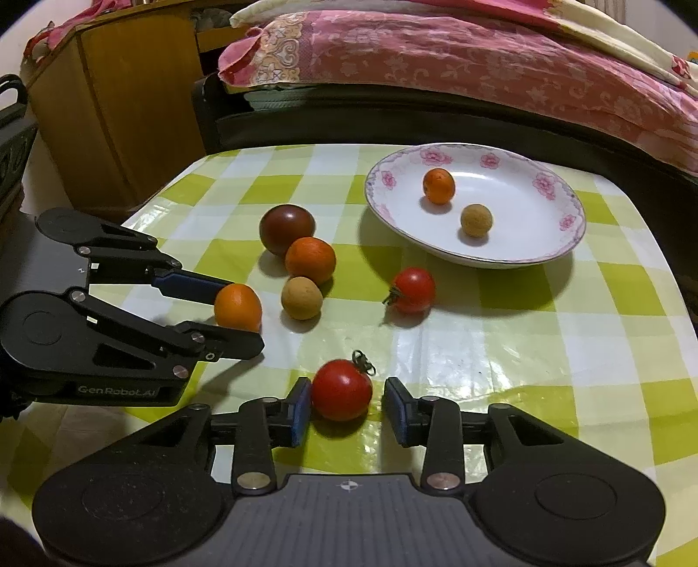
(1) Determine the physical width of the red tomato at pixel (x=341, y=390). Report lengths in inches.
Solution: That'd be about 1.0 in.
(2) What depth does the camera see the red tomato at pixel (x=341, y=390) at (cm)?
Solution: Roughly 12.8 cm from the viewpoint.
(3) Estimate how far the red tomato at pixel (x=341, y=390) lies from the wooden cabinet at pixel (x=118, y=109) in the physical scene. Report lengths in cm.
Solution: My estimate is 79.6 cm.
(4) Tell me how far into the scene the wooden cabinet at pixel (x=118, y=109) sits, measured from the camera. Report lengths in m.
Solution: Depth: 0.482 m.
